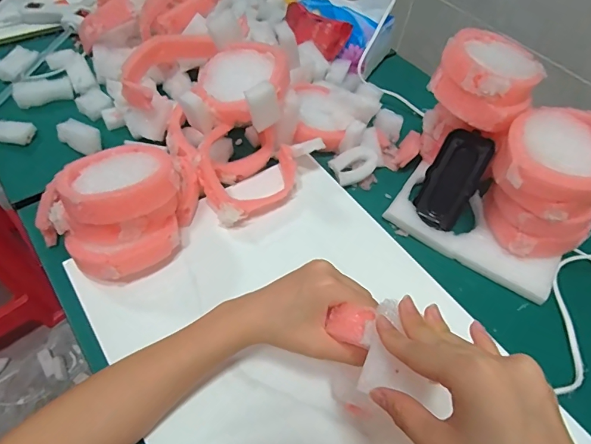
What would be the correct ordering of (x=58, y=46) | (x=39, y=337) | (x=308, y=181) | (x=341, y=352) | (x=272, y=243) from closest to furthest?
(x=341, y=352) → (x=272, y=243) → (x=308, y=181) → (x=58, y=46) → (x=39, y=337)

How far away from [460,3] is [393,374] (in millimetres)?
680

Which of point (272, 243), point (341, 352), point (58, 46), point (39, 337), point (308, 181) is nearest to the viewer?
point (341, 352)

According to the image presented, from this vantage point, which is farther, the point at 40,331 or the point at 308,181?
the point at 40,331

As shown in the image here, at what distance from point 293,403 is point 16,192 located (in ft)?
1.27

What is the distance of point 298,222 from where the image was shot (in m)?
0.45

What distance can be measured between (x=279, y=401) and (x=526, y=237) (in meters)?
0.29

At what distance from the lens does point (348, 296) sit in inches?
11.64

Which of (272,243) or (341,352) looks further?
(272,243)

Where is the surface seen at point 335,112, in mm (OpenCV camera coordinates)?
(48, -133, 508)

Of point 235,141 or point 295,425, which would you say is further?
point 235,141

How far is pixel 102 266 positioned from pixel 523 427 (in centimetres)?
32.2

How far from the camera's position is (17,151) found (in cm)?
47.9

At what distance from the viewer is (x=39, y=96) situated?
0.52 meters

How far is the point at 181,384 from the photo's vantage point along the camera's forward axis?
30.3 centimetres

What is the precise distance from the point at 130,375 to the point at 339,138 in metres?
0.35

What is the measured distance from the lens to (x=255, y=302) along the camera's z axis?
31.9cm

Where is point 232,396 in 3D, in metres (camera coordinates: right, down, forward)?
(-0.052, 0.141, 0.334)

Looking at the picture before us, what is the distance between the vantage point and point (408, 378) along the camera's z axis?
0.804ft

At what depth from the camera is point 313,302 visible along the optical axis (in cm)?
29.9

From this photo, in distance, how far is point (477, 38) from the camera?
1.437ft

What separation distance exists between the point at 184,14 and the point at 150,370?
46.4 cm

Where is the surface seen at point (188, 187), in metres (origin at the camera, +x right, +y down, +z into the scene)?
(-0.112, -0.036, 0.428)
